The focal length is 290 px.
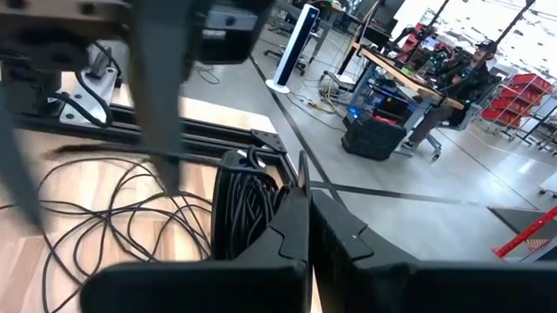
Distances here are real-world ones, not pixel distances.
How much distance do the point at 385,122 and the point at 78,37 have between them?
107.12 inches

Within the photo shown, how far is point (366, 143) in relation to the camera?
106.30 inches

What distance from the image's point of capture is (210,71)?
2946 mm

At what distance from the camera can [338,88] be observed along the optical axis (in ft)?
12.30

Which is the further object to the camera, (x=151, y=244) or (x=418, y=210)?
(x=418, y=210)

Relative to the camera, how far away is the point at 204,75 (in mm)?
2808

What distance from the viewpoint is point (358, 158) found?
8.888 feet

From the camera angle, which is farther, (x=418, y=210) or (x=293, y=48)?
(x=293, y=48)

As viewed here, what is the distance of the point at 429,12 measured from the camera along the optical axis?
11.135 ft

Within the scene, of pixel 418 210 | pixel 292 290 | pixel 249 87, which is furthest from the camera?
pixel 249 87

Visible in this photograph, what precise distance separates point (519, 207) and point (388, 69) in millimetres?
2372

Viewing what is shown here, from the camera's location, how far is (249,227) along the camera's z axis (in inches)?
4.71

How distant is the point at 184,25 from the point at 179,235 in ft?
0.91

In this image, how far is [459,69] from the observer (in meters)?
2.93

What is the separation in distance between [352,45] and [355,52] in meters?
0.09

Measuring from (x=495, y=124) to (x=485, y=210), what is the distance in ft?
10.32

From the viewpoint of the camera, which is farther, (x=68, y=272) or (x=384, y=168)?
(x=384, y=168)

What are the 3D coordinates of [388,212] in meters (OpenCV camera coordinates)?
(0.815, 0.417, 2.134)

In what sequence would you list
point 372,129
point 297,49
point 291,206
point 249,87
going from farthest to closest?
point 297,49 → point 249,87 → point 372,129 → point 291,206

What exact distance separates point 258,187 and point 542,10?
5.82 meters

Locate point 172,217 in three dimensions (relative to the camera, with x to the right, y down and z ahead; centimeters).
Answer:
(-12.8, 7.3, 34.6)

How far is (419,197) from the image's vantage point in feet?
8.40

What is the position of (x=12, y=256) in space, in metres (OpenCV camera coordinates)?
(-0.230, 0.086, 0.246)
